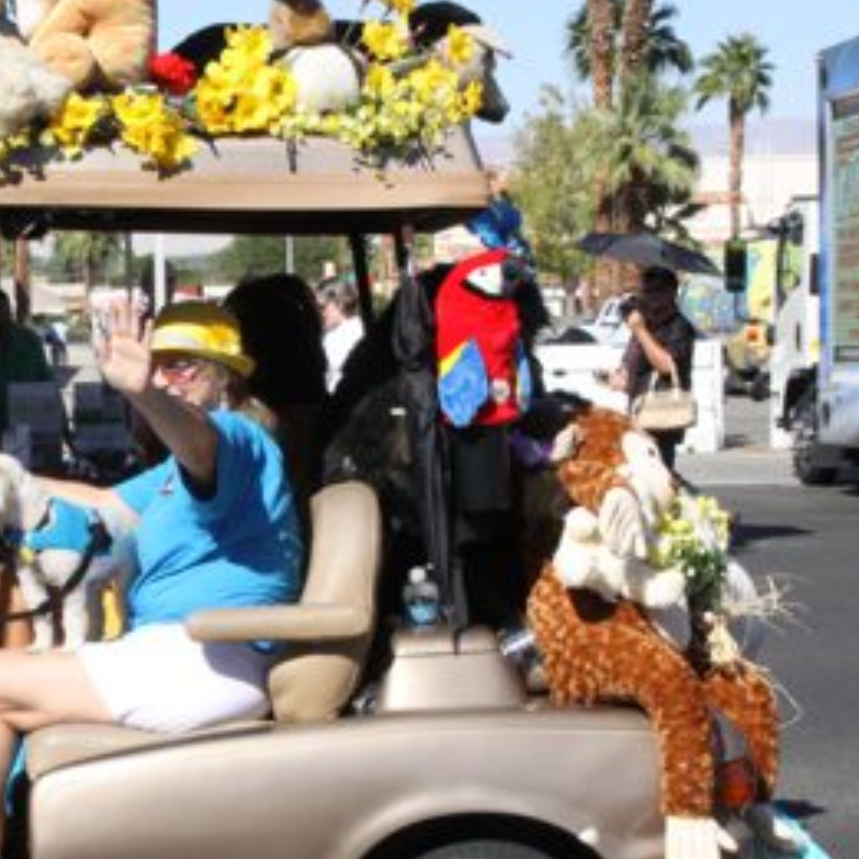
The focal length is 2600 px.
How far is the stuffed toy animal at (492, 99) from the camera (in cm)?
593.4
